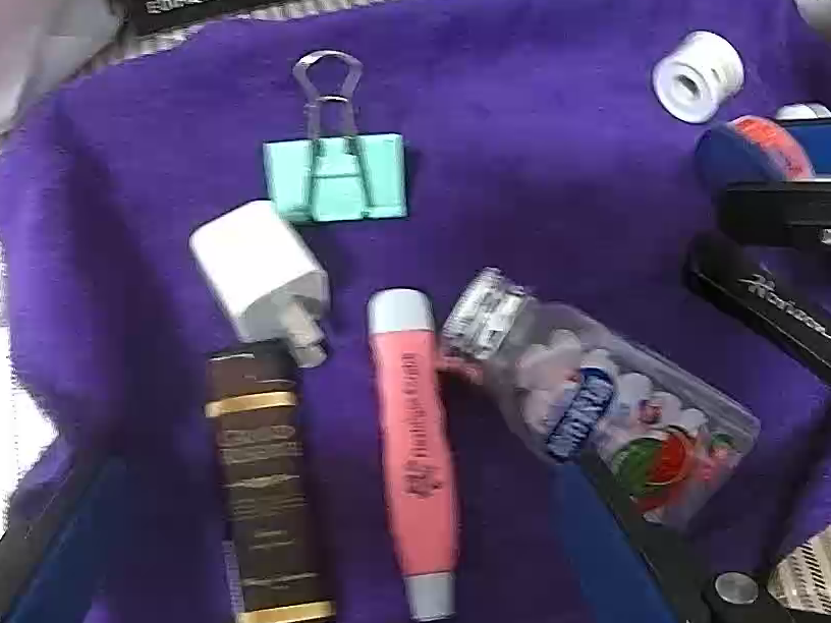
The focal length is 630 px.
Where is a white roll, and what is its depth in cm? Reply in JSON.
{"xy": [697, 75], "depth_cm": 20.6}
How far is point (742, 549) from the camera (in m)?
0.139
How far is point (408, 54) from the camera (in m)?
0.221
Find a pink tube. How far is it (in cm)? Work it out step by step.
Position in the image: (412, 451)
Endpoints: (382, 458), (450, 451)
Size in pixels = sqrt((450 - 382)^2 + (458 - 451)^2) = 68 px
Actual size ≈ 1.7 cm
Distance = focal length * actual size / size in pixels = 630 * 1.7 / 68 = 15.8 cm
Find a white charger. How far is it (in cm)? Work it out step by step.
Position in the image: (261, 279)
Endpoints: (229, 213), (316, 364)
Size in pixels = sqrt((316 - 229)^2 + (364 - 213)^2) = 174 px
Actual size ≈ 4.8 cm
Distance = focal length * actual size / size in pixels = 630 * 4.8 / 174 = 17.4 cm
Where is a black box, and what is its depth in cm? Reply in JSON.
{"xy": [780, 313], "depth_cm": 16.7}
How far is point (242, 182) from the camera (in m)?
0.207
